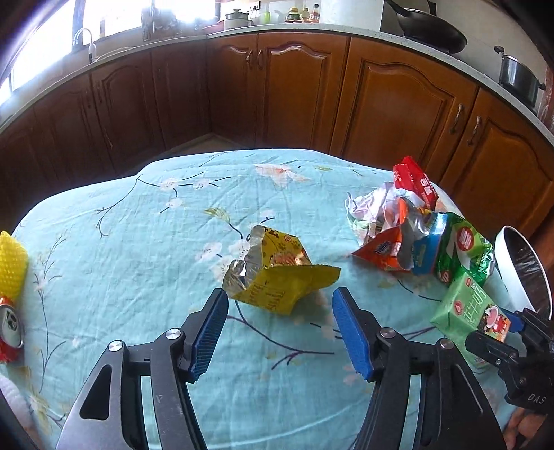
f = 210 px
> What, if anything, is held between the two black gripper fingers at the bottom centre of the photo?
Nothing
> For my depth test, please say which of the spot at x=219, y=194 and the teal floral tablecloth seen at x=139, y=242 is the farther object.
spot at x=219, y=194
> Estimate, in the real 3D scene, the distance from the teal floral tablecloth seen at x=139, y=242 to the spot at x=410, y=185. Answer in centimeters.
27.4
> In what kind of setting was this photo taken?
The photo appears to have been taken in a kitchen.
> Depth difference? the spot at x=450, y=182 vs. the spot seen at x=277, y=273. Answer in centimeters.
41.6
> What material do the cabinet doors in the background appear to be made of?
Brown wood
